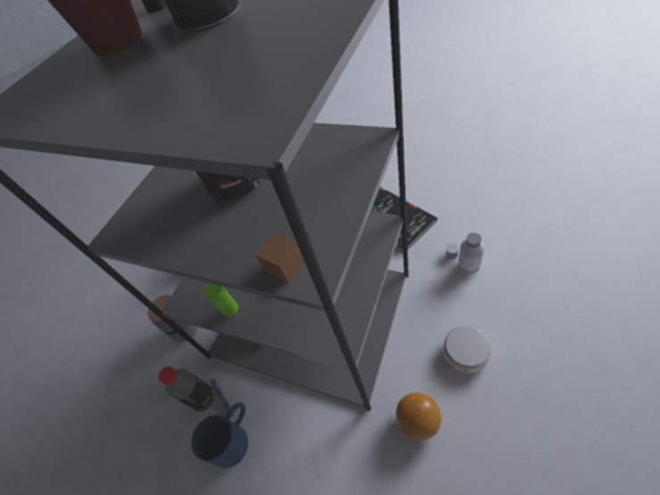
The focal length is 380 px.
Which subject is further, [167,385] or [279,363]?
[279,363]

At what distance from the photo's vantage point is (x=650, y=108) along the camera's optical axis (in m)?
1.057

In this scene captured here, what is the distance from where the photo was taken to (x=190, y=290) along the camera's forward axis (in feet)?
2.313

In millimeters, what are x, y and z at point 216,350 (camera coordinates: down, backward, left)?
(229, -839, 251)

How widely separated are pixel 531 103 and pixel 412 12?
0.795m

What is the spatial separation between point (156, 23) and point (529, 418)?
81.1cm

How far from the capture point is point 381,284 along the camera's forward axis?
0.639 metres

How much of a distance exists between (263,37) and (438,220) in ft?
2.246

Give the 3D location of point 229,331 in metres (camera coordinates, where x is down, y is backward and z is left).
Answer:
(0.141, -0.637, 0.168)

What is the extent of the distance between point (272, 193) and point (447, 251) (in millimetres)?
490

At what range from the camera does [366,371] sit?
75.1 centimetres

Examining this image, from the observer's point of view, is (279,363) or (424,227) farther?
(424,227)

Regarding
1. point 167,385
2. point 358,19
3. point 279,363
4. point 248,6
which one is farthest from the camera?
point 279,363

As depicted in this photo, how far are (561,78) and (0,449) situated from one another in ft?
5.754

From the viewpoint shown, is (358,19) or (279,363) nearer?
(358,19)

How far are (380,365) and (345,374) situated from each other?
7.2 cm

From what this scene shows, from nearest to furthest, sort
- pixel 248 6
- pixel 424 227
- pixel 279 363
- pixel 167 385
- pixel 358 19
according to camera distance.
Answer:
1. pixel 358 19
2. pixel 248 6
3. pixel 167 385
4. pixel 279 363
5. pixel 424 227

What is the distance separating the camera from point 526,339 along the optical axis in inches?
29.31

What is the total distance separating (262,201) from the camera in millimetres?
526

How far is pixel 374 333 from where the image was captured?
2.614 ft

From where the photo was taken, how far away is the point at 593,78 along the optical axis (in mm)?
1175

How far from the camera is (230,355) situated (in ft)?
2.710

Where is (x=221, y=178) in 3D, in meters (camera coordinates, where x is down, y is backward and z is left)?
(-0.089, -0.501, 0.141)
